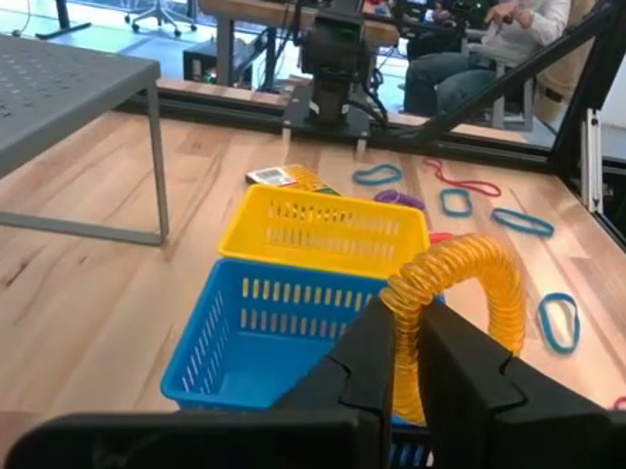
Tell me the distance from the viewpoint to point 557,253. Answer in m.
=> Approximately 0.471 meters.
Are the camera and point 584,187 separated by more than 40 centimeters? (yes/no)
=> Yes.
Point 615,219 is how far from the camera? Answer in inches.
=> Approximately 26.8 inches.
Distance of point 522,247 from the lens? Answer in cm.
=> Approximately 47.5 centimeters.
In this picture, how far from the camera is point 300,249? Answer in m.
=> Approximately 0.422 meters.
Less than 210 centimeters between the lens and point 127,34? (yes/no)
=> No.
